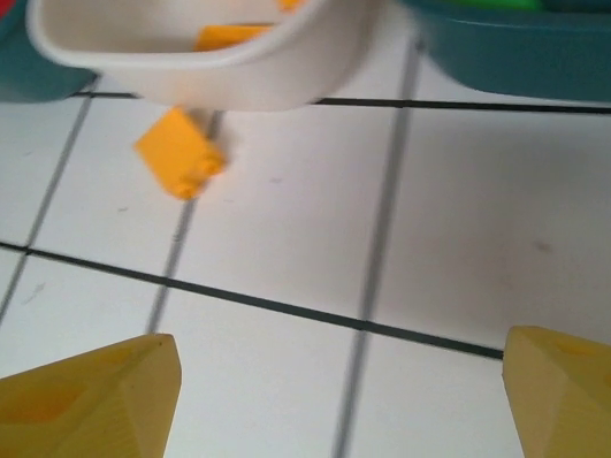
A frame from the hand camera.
Q: In the frame, are the gripper jaws left or right of the white tile?
A: Left.
Q: How should the gripper move sideways to get away from the orange lego at (181, 153): to the left or to the right?
A: Right.
Q: Should the white tile go down or up in the frame in order to reach the orange lego at (181, 153)?
A: Up.
